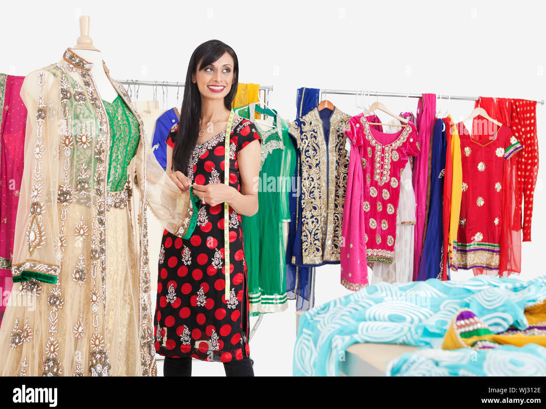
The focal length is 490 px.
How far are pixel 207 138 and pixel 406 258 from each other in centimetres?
161

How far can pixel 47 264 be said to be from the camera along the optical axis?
136 centimetres

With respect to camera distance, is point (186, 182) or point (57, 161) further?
point (186, 182)

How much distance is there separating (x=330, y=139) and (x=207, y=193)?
1.28 meters

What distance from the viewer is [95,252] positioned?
58.6 inches

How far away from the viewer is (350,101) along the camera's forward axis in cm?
318

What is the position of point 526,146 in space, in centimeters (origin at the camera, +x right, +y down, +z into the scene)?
(160, -37, 307)

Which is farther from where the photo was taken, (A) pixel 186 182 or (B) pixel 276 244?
(B) pixel 276 244

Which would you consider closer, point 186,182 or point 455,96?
point 186,182

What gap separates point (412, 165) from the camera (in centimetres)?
307

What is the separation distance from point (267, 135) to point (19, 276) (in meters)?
1.69

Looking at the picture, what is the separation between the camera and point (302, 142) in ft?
9.38

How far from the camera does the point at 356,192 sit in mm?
2875

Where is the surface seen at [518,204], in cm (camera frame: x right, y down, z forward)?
(157, 0, 309)

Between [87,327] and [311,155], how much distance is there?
174cm

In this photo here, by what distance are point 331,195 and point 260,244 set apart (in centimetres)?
54

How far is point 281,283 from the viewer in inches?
109

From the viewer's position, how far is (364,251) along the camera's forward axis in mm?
2862

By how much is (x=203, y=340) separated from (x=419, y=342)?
0.94m

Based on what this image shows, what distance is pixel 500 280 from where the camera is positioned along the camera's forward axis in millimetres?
1678

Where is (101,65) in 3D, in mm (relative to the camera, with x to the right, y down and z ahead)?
(-569, -463, 1620)

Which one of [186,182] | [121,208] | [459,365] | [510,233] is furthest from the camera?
[510,233]

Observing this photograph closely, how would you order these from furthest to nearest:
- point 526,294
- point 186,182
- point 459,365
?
point 186,182 > point 526,294 > point 459,365
